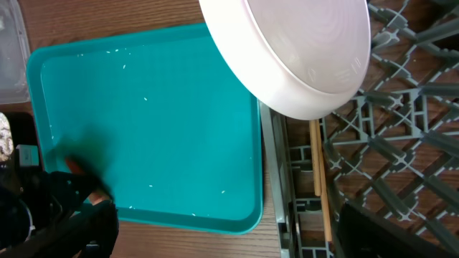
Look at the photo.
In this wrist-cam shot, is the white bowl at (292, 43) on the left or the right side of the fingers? right
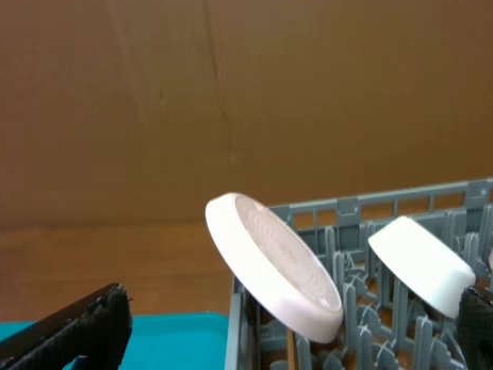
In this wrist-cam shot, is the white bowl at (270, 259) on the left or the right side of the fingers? left
